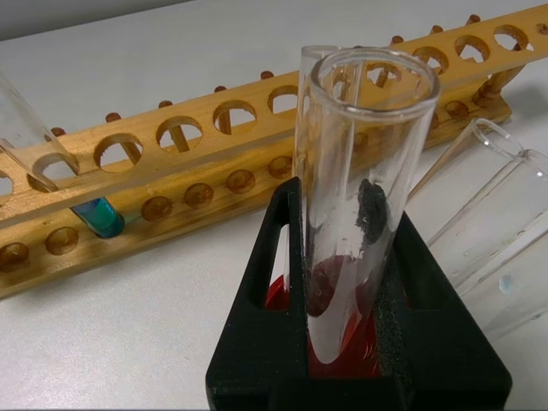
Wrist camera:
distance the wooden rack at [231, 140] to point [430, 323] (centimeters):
14.1
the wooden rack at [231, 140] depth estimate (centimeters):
19.3
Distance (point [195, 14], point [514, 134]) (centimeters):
29.6
